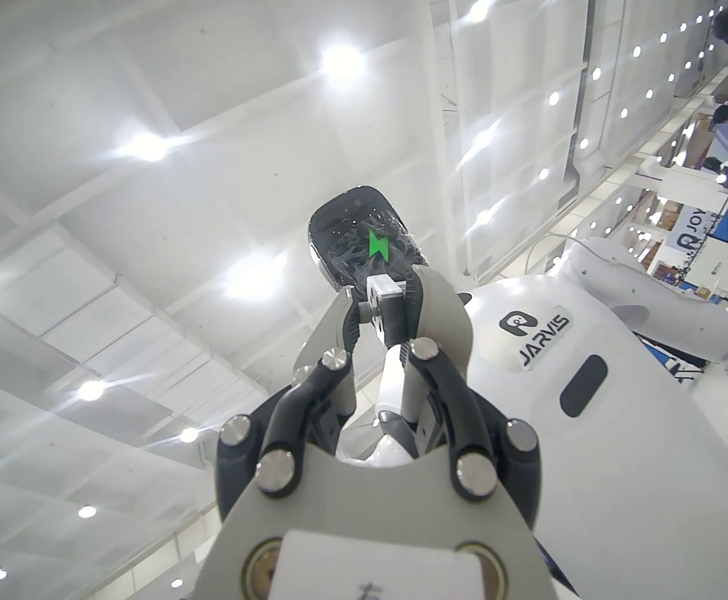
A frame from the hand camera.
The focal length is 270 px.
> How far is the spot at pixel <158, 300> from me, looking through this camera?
Approx. 10.9 feet
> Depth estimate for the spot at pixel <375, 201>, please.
Approx. 1.5 feet
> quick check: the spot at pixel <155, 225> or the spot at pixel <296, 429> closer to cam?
The spot at pixel <296, 429>
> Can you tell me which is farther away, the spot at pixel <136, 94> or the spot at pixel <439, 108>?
The spot at pixel <439, 108>
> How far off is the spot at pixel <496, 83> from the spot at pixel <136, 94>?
Approx. 12.8 feet
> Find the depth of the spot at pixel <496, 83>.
Approx. 10.8 feet
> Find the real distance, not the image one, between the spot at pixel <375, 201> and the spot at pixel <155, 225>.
Approx. 11.6 feet
